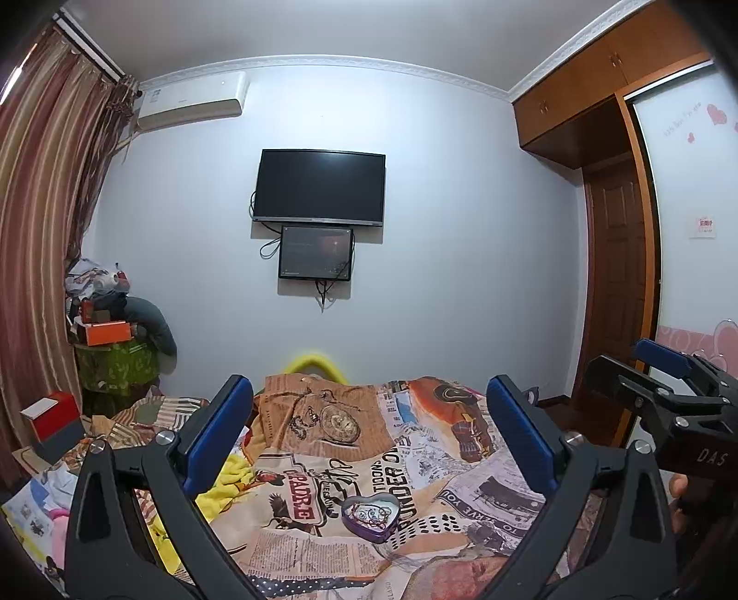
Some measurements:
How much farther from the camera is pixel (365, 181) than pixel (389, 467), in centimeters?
99
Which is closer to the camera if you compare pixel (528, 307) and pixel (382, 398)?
pixel (382, 398)
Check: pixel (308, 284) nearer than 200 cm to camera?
yep
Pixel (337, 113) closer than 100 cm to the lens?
nope
